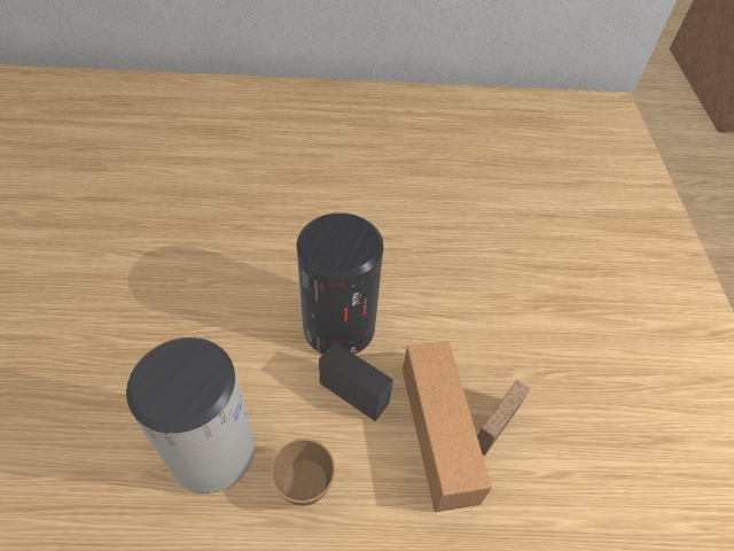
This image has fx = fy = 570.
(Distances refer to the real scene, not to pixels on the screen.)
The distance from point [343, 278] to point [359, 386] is 9.0cm.
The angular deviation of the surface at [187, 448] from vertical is 0 deg.
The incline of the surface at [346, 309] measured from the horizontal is 90 deg.
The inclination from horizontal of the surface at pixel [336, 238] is 0 deg.
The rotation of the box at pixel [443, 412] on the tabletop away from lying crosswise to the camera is 81 deg.
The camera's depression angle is 52 deg.
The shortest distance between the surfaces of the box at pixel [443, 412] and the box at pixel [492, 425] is 0.6cm.
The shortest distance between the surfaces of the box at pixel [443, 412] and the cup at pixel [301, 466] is 7.1cm.
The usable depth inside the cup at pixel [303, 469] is 2.6cm.
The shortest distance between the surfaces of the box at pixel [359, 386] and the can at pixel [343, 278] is 0.7cm.
